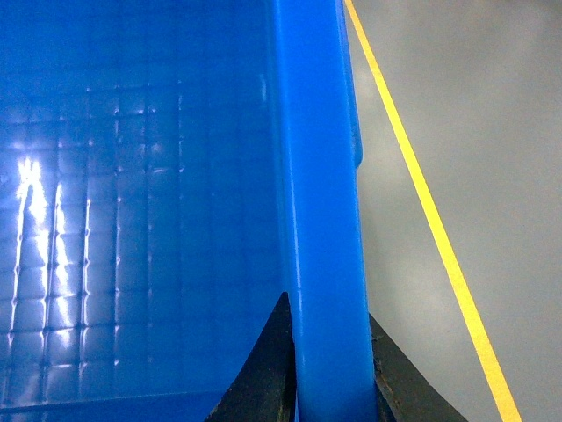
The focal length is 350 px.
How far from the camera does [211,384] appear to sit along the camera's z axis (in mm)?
221

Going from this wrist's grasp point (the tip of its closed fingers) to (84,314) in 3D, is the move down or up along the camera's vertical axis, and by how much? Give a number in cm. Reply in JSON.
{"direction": "down", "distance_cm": 4.0}

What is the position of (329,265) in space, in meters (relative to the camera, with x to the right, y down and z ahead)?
(0.009, 0.010, 0.073)

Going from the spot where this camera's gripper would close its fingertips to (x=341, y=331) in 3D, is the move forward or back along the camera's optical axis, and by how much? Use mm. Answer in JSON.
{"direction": "back", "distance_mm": 32}

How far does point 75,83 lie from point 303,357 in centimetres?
27.9

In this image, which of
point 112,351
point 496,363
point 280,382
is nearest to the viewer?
point 280,382

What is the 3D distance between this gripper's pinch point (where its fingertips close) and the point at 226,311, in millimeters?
139

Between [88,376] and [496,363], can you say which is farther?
[496,363]

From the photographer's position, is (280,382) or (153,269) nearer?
(280,382)

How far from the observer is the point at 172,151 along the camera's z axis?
0.25m

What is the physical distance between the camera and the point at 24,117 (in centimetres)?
25.6

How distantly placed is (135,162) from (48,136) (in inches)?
2.75

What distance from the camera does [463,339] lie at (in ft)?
3.91

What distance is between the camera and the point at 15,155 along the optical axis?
25.2 centimetres

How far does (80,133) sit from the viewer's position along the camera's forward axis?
25.2cm

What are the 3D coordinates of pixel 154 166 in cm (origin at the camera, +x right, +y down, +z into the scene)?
(-9.3, -3.6, 24.6)

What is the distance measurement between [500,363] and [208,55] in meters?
1.35

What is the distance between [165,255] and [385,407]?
199 mm

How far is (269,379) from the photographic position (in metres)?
0.07

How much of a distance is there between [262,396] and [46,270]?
0.23 metres

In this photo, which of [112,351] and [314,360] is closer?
[314,360]

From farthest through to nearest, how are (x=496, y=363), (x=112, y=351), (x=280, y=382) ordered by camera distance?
(x=496, y=363), (x=112, y=351), (x=280, y=382)

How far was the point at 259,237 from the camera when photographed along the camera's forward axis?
0.774 feet

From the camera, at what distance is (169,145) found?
0.816 feet

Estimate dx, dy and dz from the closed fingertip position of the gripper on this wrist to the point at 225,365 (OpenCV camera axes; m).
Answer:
(-0.048, 0.069, 0.118)

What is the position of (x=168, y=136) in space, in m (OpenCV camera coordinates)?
(-0.085, -0.058, 0.250)
